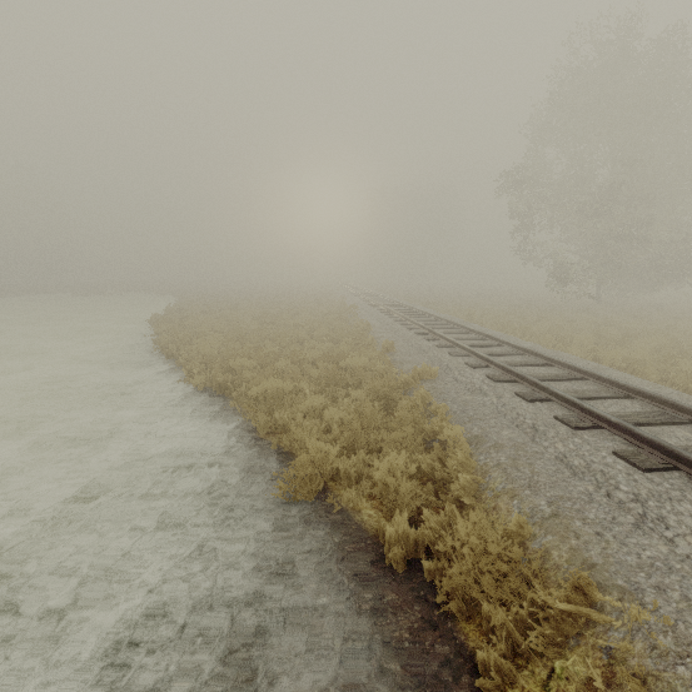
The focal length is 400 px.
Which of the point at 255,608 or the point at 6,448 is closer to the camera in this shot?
the point at 255,608

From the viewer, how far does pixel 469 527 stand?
367 cm

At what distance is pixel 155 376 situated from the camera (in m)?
11.7

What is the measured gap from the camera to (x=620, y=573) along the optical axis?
10.4 feet

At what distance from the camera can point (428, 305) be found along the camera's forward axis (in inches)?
1074

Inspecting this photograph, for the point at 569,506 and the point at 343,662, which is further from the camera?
the point at 569,506

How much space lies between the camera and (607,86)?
23303 millimetres

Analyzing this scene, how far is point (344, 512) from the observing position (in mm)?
4978

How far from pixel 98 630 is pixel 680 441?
22.8ft

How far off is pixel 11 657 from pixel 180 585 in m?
1.28

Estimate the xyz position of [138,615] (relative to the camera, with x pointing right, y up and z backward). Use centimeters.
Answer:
(-188, -245, -381)

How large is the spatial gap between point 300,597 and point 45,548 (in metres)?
3.17

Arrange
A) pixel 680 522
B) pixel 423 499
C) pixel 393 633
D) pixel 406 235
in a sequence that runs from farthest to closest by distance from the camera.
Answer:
pixel 406 235 > pixel 423 499 > pixel 680 522 > pixel 393 633

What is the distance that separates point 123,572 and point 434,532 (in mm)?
3272

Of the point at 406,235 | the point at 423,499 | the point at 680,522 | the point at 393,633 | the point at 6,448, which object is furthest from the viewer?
the point at 406,235

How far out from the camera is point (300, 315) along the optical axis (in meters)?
20.5

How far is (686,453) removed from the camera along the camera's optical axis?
170 inches

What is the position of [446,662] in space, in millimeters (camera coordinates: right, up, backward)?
(778, -2426, -3073)

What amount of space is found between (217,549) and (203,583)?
1.53ft

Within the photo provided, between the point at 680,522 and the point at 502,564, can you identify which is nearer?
the point at 502,564

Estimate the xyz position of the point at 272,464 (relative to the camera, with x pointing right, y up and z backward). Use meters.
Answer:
(-1.12, -1.83, -6.30)
